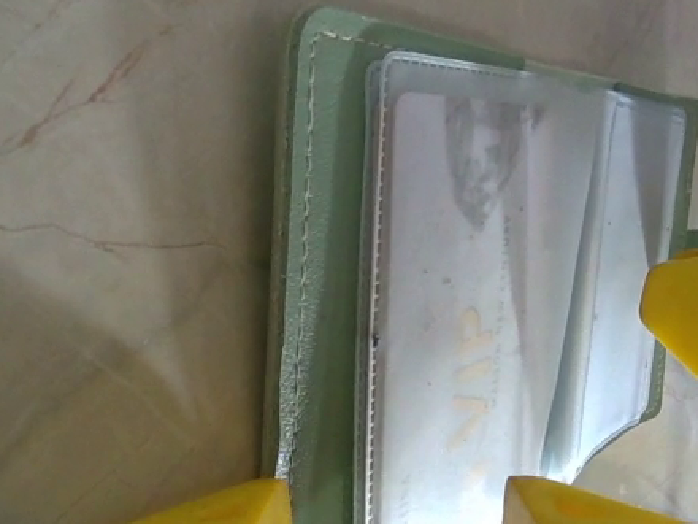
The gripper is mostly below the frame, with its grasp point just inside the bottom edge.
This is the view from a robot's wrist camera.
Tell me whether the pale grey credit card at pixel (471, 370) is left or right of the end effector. Right.
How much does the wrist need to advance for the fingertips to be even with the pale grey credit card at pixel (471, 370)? About 2.8cm, forward only.
